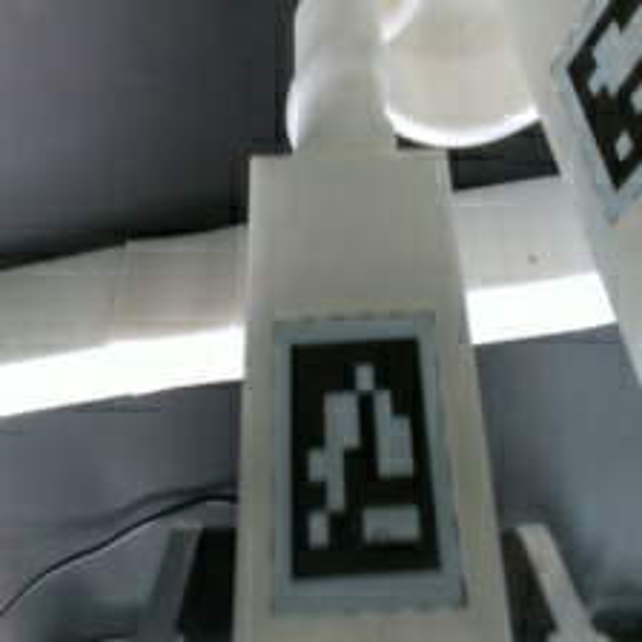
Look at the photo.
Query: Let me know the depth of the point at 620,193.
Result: Approximately 89 mm.
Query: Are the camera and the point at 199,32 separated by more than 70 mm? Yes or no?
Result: Yes
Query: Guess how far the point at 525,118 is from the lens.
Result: That's 131 mm.
